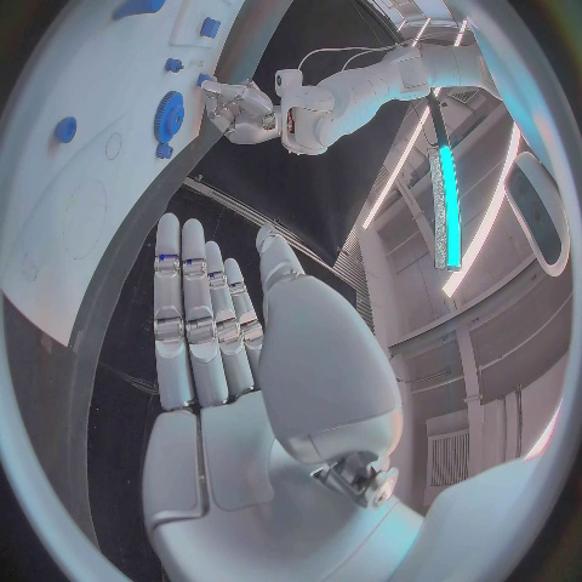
(1) Looking at this photo, what's the depth of the spot at 330,158?
Solution: 3.4 ft
(2) What is the range offset of the spot at 417,252 behind the spot at 290,189?
Solution: 3.9 ft
(3) As seen in the photo, which lies farther from the camera: the spot at 403,264 or the spot at 366,264?
Solution: the spot at 403,264
(4) Find the distance between the spot at 246,229 and the camera.
Solution: 3.0 ft
(5) How far away does the spot at 384,292 sit from the point where this was shot?
Solution: 6.7 ft
(6) What is the Euclidean distance between the spot at 366,264 and the spot at 246,229?
Solution: 5.5 ft
